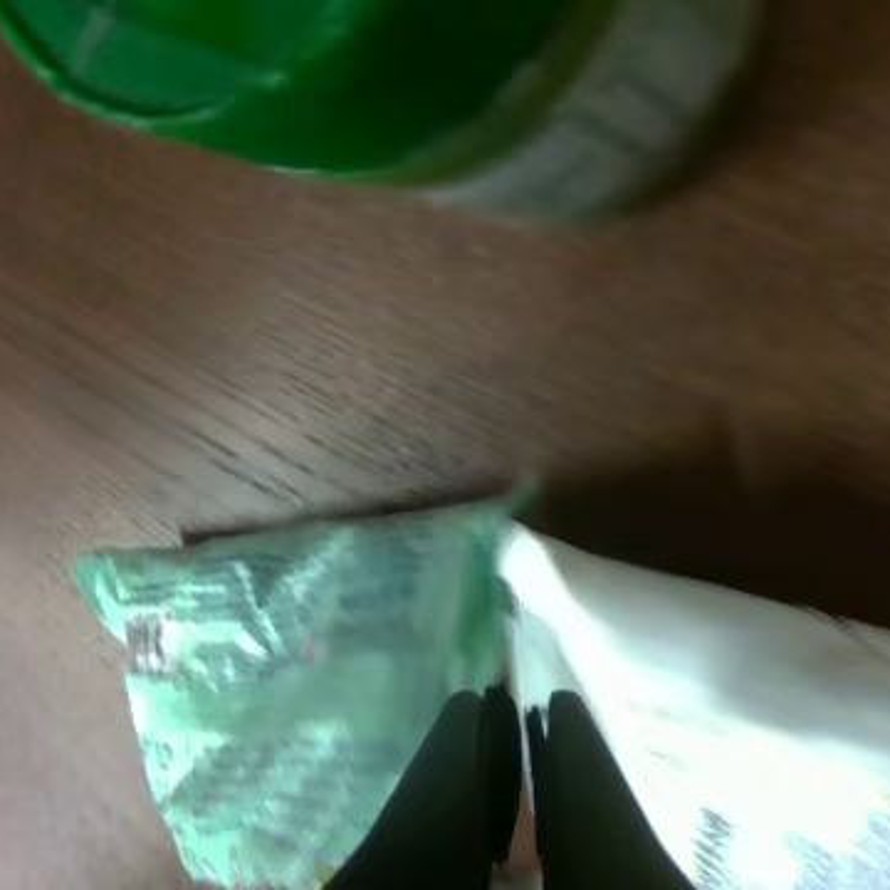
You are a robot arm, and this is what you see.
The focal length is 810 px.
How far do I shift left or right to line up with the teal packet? 4.0 centimeters to the left.
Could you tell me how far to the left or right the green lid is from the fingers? 1.6 centimeters to the left.
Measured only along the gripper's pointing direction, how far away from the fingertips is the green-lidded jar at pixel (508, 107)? 1.7 centimeters.
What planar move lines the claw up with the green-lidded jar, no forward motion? 0.0 centimeters to the right and 6.8 centimeters up.
